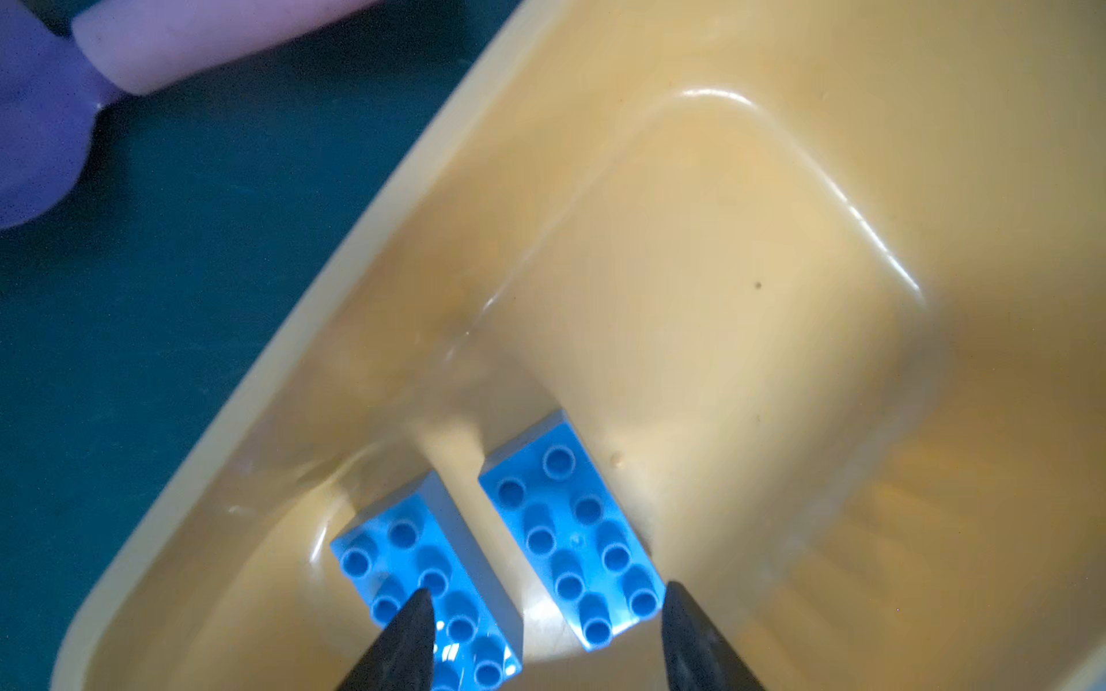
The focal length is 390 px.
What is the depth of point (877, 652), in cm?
10.7
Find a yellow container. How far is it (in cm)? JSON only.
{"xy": [743, 228], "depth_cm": 12.4}
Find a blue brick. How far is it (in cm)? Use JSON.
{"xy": [547, 490], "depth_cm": 11.5}
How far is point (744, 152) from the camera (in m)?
0.120
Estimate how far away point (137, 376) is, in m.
0.126
